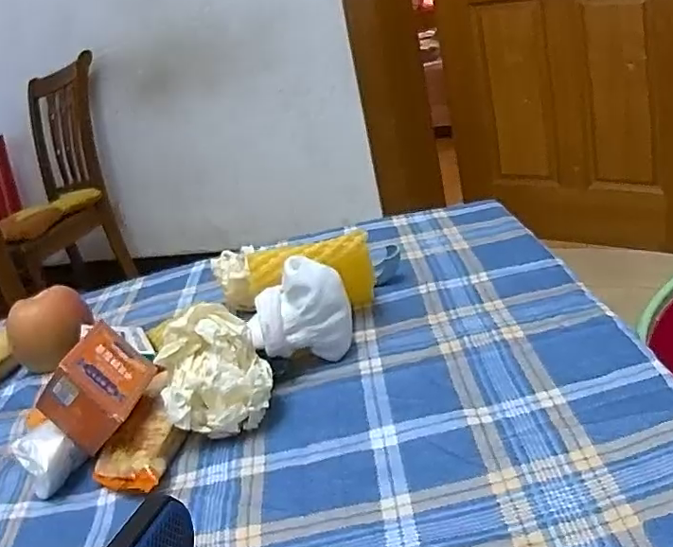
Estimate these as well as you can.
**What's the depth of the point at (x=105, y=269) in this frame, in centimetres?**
It's 222.6 centimetres away.

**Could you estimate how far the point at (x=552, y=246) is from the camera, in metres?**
It's about 1.701 metres away.

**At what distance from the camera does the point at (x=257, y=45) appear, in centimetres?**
The camera is 157.7 centimetres from the point at (x=257, y=45).

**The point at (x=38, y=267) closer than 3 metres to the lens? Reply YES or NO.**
YES

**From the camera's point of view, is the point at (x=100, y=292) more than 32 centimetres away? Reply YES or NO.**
YES

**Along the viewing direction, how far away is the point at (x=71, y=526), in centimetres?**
The camera is 26.7 centimetres from the point at (x=71, y=526).

